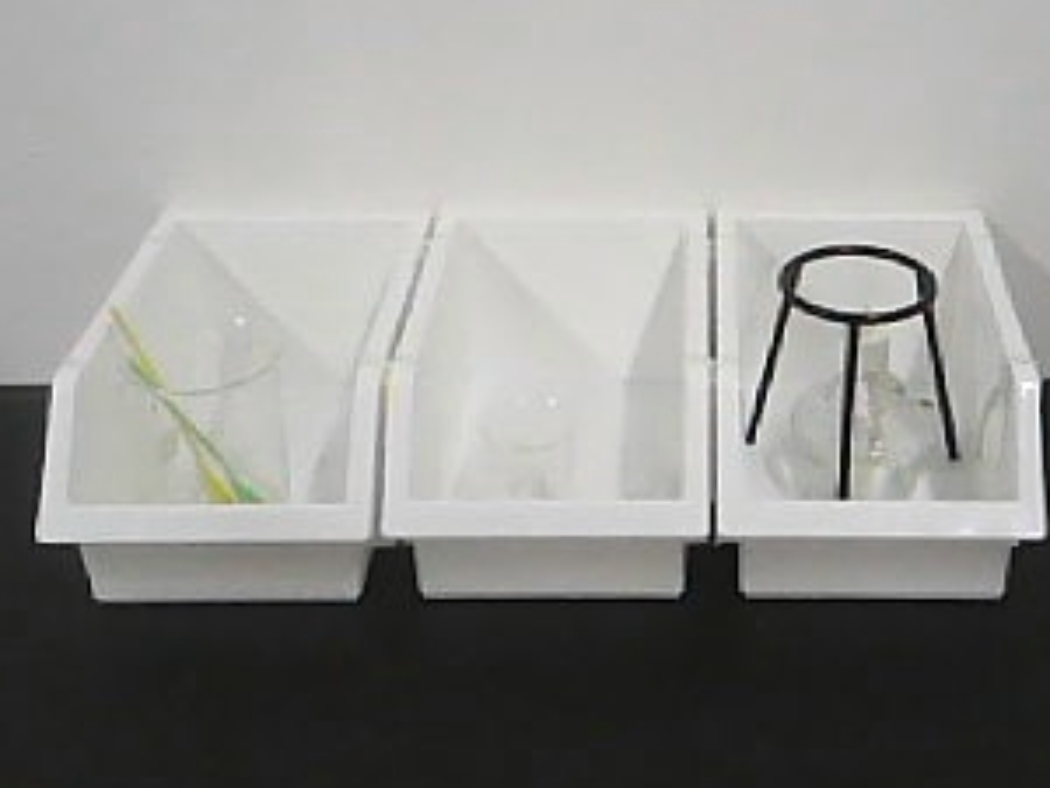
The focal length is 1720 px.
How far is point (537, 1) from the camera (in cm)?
94.1
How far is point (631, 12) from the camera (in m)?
0.943
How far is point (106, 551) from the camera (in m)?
0.822
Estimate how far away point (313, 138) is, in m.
0.967
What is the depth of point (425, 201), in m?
0.985
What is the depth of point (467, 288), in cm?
99.3
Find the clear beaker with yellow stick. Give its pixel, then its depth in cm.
(211, 351), 99.3 cm
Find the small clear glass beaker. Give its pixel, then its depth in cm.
(533, 418), 98.2 cm
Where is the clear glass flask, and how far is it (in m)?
(897, 453), 0.920 m
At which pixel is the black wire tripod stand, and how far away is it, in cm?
(922, 299), 98.7 cm
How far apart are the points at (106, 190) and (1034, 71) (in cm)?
52.9
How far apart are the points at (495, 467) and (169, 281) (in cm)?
21.1
